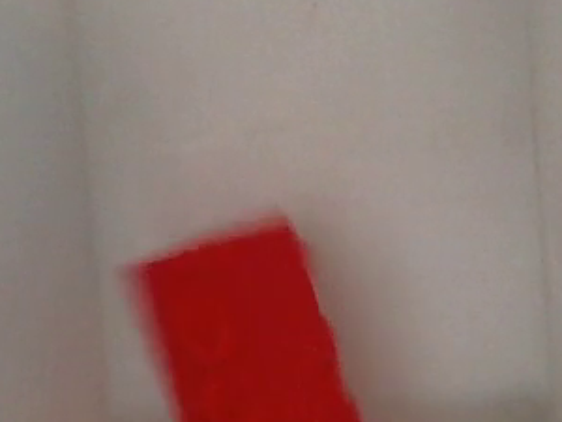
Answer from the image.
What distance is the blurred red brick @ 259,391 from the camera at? 11.3 centimeters
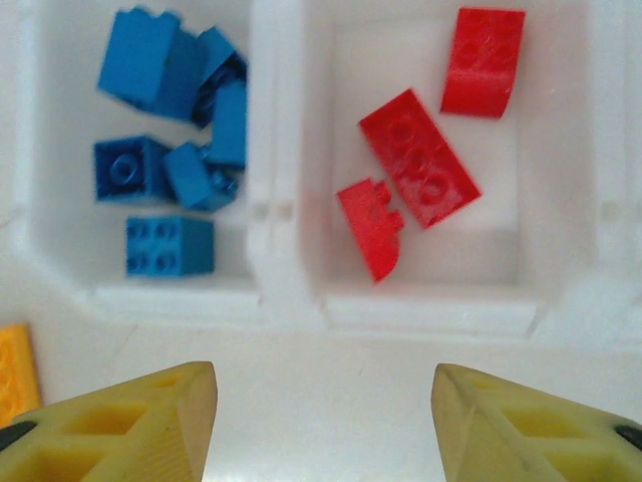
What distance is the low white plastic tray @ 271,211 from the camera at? 14.9 centimeters
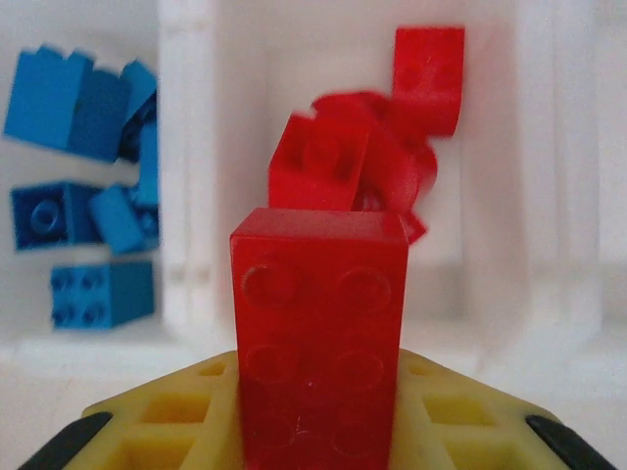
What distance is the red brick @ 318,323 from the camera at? 7.0 centimeters
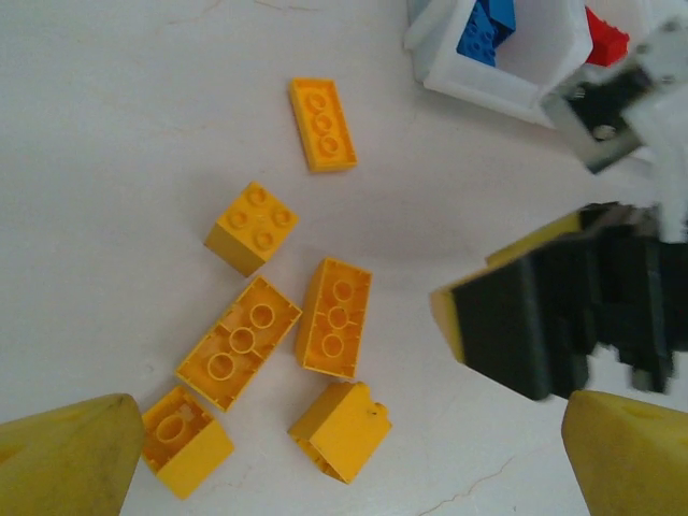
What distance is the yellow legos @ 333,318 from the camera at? 24.3 centimeters
